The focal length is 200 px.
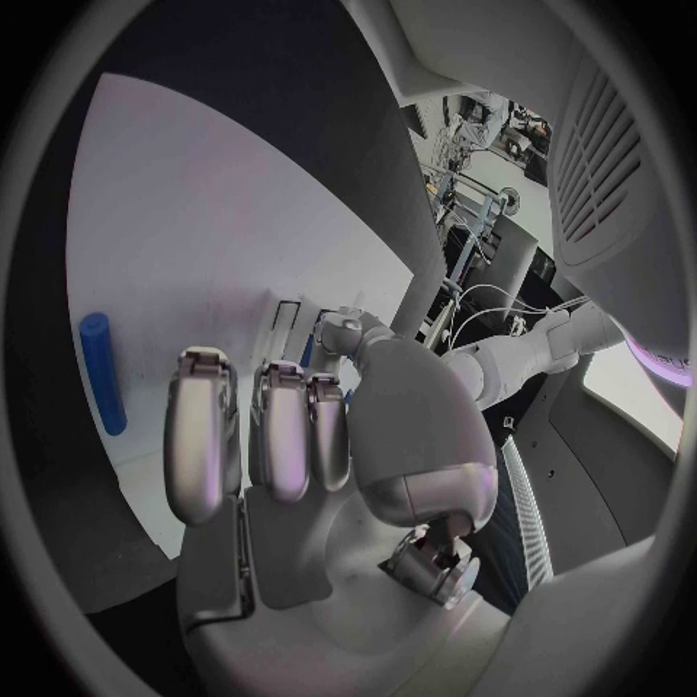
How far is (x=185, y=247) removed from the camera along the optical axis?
7.0 centimetres

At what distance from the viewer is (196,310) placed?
0.290 feet

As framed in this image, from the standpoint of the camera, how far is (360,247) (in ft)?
0.577

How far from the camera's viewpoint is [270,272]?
117 millimetres

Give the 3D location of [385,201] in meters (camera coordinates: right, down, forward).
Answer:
(0.042, -0.118, 0.173)

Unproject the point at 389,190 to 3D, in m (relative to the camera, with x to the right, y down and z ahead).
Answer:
(0.046, -0.127, 0.170)

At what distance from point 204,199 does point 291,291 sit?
79 mm

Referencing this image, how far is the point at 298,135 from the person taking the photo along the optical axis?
0.273 ft

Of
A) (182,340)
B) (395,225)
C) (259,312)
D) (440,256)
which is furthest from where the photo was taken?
(440,256)

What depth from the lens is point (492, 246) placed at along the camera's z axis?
1084 mm

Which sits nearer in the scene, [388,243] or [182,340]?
[182,340]

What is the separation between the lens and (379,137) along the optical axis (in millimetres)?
124

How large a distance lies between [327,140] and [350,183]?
0.037 meters

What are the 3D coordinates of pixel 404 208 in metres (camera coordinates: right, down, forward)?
(0.073, -0.135, 0.207)

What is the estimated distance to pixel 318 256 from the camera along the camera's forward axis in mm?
142

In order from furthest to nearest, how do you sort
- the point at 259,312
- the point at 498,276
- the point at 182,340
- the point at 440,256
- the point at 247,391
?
the point at 498,276, the point at 440,256, the point at 247,391, the point at 259,312, the point at 182,340

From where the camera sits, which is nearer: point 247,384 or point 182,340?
point 182,340

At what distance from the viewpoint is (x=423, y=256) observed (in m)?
0.334

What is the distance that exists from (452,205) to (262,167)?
1731 mm

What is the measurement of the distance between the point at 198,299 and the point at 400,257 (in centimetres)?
25.1

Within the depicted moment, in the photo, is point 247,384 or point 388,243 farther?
point 388,243

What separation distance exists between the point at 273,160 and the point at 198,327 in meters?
0.085

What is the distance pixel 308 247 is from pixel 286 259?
0.019 metres
